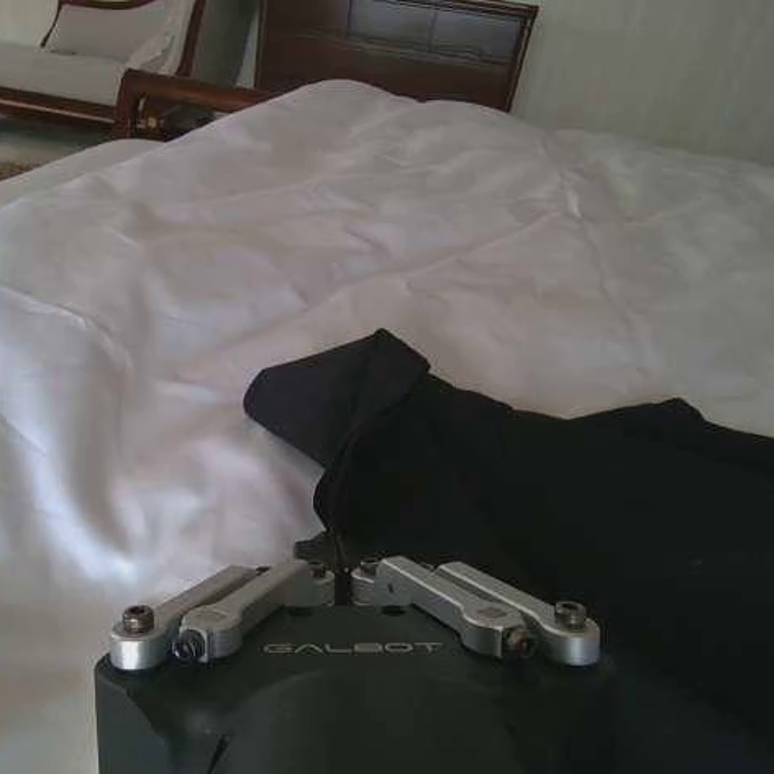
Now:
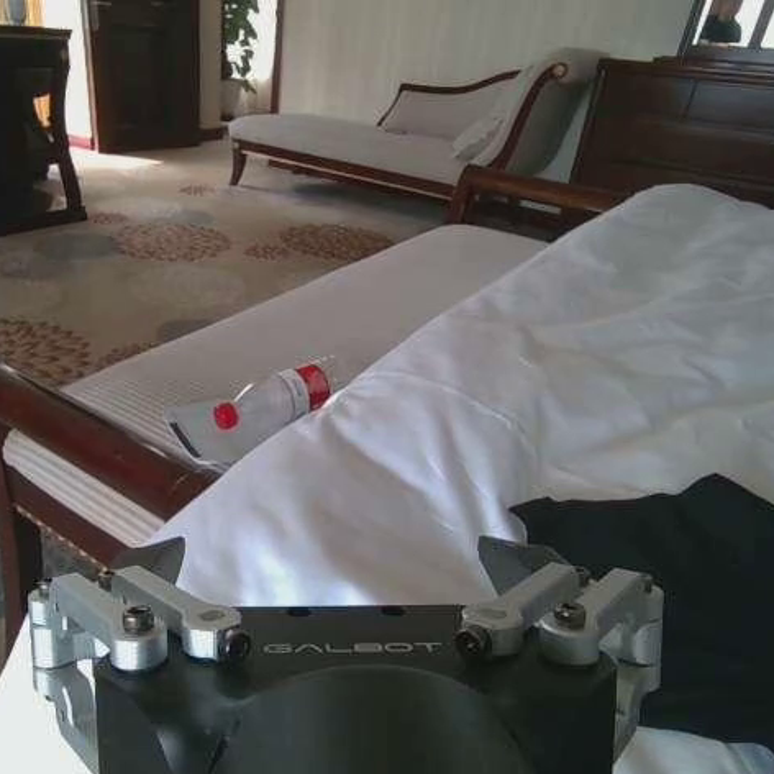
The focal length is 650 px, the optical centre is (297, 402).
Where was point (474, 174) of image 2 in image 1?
[137, 80]
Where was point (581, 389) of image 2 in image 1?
[207, 268]
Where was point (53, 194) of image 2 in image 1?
out of view
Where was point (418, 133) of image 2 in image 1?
[90, 55]
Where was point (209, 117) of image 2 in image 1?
out of view
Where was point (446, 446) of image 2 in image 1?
out of view
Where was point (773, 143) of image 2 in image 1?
[423, 59]
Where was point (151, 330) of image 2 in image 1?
out of view
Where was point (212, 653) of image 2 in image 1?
moved
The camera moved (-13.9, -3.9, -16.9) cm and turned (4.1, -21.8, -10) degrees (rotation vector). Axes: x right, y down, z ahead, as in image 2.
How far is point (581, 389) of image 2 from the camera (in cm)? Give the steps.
In image 1: (207, 268)
Lens distortion: small
With the camera's turn undone = (207, 268) rotated by (-4.1, 21.8, 10) degrees = (478, 322)
Disparity in x = 478 − 581 = -103 px
Pixels from centre = 478 − 297 = 181 px
Depth = (focal length × move right − pixels from centre × move ahead) ÷ disparity = (650 × (-13.9) − 181 × (-16.9)) ÷ (-103) = (-9035 − (-3058.9)) ÷ (-103) = -5976.1 ÷ (-103) = 58.0 cm
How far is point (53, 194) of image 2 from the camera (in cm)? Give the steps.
In image 1: out of view, so can't triangulate
Depth by eye ≈ 312.1 cm
